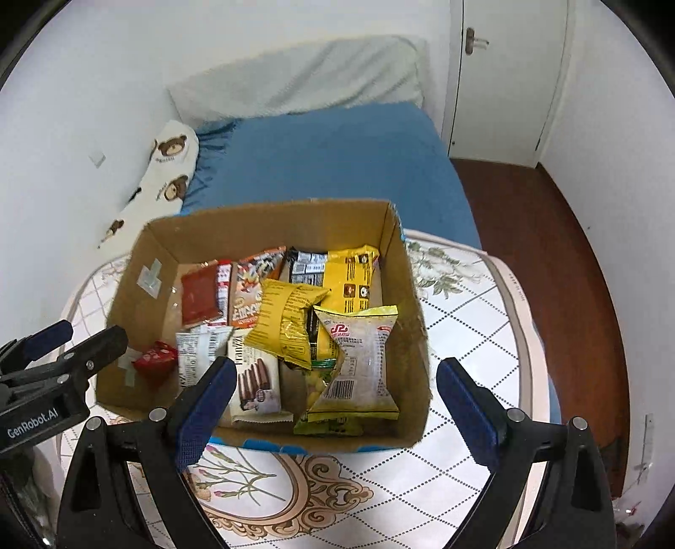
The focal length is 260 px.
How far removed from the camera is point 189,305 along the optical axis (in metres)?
0.307

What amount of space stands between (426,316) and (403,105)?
1.314 meters

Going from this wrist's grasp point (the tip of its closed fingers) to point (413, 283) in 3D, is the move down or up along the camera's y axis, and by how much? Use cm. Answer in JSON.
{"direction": "up", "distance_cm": 3.9}

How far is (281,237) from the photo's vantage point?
0.319 meters

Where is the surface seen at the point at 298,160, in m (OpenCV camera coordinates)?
(-0.158, -0.510, 0.975)

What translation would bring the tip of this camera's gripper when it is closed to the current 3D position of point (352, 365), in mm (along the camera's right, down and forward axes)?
(12, 30, 83)

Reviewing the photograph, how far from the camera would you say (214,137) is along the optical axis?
1.160 m

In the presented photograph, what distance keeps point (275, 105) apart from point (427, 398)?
152.5cm

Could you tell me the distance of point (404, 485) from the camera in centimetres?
22.5

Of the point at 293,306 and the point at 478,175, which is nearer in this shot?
the point at 293,306

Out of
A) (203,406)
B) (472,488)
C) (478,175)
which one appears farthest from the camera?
(478,175)

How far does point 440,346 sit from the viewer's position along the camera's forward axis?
0.288 m

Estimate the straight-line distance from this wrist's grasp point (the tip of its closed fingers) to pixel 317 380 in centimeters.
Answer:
13.9

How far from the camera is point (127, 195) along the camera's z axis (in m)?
0.900

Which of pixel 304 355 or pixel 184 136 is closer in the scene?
pixel 304 355

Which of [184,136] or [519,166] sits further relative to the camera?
[519,166]

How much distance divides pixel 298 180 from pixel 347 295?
2.510 feet

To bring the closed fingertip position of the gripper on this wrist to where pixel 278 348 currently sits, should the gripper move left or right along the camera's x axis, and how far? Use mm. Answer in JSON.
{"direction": "left", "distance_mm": 59}

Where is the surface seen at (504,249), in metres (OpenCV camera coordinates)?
(0.874, -0.191, 1.158)

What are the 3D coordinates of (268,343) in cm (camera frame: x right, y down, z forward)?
(-6.8, 5.8, 25.2)

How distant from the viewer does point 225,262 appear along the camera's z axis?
1.135 feet

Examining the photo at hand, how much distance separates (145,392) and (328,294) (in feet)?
0.910

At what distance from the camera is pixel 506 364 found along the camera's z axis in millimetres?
264

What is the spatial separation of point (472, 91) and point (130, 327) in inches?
70.34

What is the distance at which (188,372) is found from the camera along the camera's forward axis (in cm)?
25.3

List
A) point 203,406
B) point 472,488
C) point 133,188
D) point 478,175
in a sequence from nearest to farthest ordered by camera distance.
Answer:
point 203,406 < point 472,488 < point 133,188 < point 478,175

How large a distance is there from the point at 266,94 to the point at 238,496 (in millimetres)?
1594
